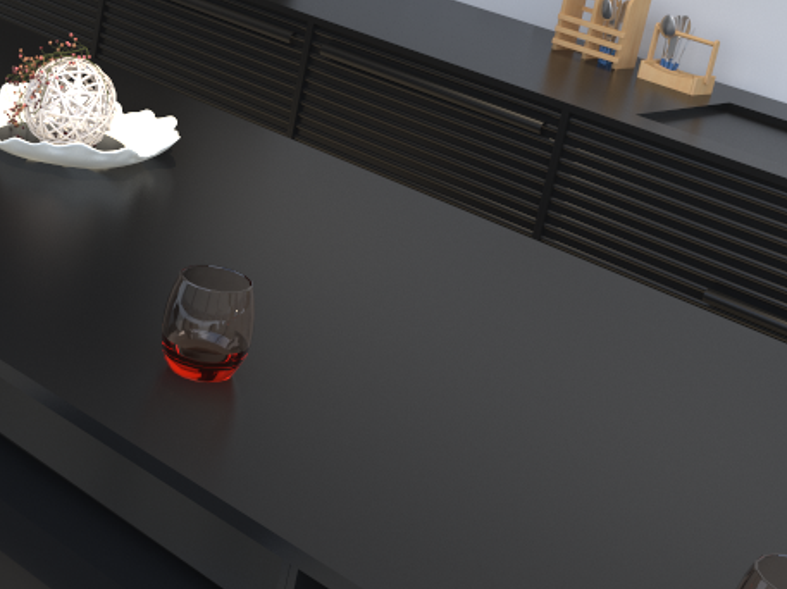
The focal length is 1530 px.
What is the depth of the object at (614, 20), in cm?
388.6
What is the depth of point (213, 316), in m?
1.56
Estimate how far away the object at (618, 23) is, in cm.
391.9
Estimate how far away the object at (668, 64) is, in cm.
378.2
